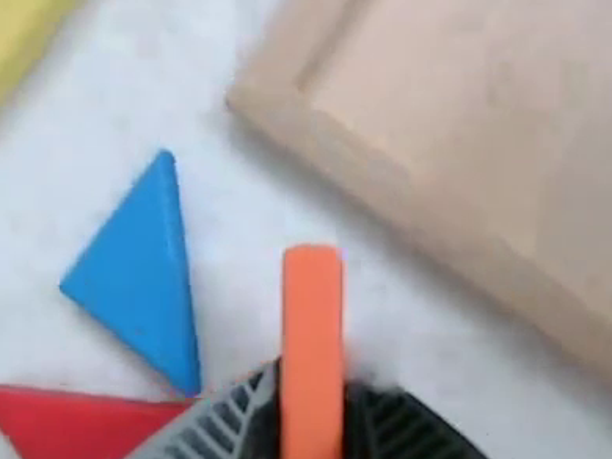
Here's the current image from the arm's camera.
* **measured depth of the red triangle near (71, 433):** 141mm
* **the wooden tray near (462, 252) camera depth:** 144mm
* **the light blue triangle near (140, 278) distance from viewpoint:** 143mm
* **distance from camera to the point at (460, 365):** 143mm
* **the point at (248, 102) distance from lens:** 148mm
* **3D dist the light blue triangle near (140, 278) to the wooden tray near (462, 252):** 65mm
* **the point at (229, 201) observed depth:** 150mm
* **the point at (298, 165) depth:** 148mm
